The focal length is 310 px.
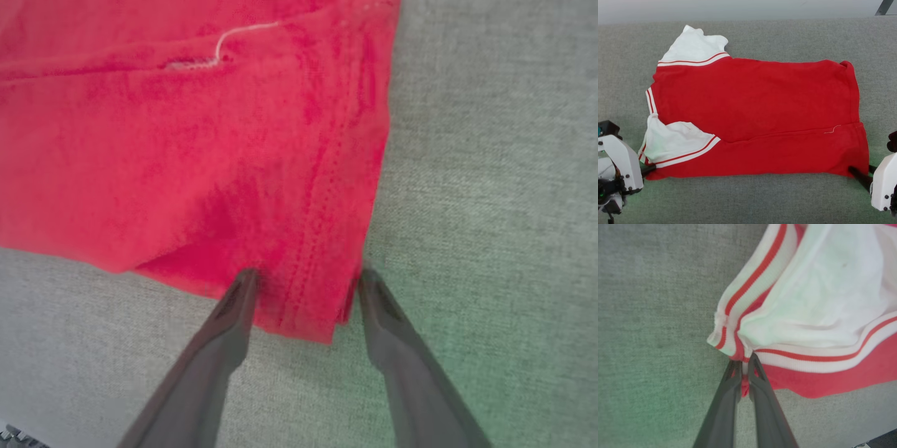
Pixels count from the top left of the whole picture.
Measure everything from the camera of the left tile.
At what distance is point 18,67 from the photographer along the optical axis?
133mm

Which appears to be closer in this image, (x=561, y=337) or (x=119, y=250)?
(x=561, y=337)

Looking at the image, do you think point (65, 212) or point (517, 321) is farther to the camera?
point (65, 212)

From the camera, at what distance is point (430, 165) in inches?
3.79

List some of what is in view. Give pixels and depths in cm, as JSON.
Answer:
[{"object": "garment", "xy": [154, 137], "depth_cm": 11.9}]

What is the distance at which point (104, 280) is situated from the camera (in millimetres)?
135

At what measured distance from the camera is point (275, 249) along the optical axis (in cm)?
10.4

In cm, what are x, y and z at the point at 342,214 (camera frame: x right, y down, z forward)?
(1.4, -0.3, 9.6)

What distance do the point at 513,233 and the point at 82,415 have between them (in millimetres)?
201

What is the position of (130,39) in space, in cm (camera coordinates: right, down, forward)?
(-6.6, -7.2, 11.7)

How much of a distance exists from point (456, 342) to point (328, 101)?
0.09m

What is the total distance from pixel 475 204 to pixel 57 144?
16.6 centimetres

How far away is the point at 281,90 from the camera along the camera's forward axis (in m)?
0.10

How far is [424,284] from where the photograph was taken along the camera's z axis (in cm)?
9.8

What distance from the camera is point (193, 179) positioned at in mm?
112

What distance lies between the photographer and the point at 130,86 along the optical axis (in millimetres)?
120

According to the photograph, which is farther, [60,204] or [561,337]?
[60,204]
